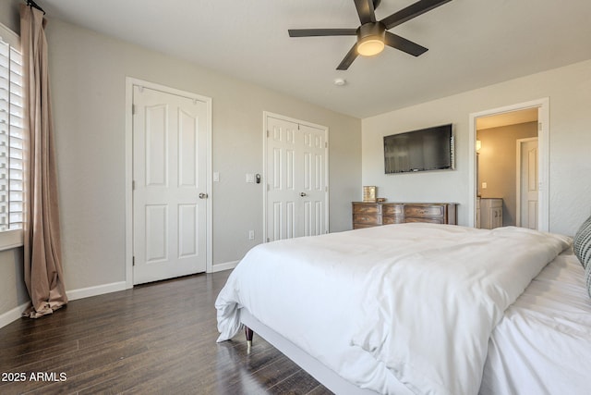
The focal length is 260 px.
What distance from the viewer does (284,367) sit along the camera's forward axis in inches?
56.4

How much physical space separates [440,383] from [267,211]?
3212 millimetres

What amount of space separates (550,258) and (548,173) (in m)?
2.74

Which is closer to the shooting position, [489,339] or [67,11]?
[489,339]

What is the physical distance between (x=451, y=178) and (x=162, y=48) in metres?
4.29

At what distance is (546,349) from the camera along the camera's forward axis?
662 mm

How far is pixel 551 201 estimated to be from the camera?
10.5 ft

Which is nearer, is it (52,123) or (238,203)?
(52,123)

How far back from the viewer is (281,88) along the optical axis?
12.3ft

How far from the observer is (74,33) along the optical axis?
2.38 m

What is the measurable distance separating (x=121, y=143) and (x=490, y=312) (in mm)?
3104

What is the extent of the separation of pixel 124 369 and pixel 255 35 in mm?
2780

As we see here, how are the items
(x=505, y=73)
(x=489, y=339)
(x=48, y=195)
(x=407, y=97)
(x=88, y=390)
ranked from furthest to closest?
(x=407, y=97)
(x=505, y=73)
(x=48, y=195)
(x=88, y=390)
(x=489, y=339)

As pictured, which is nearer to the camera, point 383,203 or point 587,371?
point 587,371

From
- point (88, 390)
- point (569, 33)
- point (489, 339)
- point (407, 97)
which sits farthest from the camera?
point (407, 97)

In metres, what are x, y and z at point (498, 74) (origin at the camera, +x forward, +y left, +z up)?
(3.30, -2.58, 1.56)

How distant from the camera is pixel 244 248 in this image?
11.6ft

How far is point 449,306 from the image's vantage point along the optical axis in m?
0.78

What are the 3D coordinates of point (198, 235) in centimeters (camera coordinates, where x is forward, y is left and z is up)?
(313, 118, -46)

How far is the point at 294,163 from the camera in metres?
4.12

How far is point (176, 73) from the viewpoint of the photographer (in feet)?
9.76

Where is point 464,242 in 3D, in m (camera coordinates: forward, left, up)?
(1.43, -0.93, -0.25)

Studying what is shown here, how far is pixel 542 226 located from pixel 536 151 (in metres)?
2.79
